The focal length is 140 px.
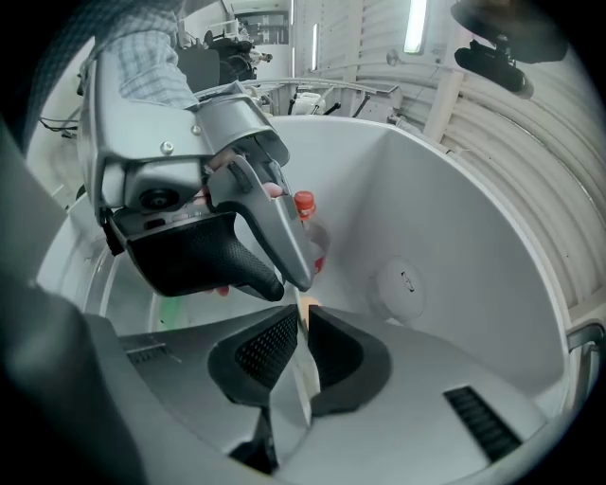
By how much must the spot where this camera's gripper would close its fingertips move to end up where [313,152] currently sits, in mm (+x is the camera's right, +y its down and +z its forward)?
(24, -197, 106)

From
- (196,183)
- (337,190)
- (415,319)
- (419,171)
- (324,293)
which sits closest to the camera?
(196,183)

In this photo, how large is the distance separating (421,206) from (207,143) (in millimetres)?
254

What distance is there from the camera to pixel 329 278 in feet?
1.510

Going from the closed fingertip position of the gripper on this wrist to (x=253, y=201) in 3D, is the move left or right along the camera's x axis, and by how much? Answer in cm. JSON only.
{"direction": "left", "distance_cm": 2.8}

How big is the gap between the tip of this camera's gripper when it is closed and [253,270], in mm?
46

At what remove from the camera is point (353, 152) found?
0.224 metres

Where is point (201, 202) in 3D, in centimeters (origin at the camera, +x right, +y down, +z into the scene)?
(-8.6, -3.2, 10.3)

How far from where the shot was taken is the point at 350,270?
0.428 m

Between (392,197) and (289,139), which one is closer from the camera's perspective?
(289,139)

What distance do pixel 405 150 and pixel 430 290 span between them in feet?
0.721

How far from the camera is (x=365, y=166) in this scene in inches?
9.76

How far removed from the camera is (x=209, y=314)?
1.249ft

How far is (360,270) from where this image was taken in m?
0.376

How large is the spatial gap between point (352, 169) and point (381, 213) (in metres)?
0.104

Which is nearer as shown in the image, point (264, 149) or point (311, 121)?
point (264, 149)

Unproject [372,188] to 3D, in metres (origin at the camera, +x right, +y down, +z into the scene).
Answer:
(0.144, -0.110, 0.271)

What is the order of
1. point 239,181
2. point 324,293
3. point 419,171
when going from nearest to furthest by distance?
point 239,181
point 419,171
point 324,293

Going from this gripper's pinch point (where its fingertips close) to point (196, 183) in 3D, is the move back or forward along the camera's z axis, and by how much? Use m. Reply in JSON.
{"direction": "back", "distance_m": 0.046}

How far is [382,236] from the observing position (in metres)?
0.271

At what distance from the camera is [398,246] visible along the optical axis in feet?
0.759

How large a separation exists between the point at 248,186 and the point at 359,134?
22.1 cm

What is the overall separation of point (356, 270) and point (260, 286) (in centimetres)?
33.9

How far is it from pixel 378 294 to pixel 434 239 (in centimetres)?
17.9

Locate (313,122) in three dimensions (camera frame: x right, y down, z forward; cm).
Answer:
(1.5, -17.4, 17.4)

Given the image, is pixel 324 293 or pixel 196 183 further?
pixel 324 293

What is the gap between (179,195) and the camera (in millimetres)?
60
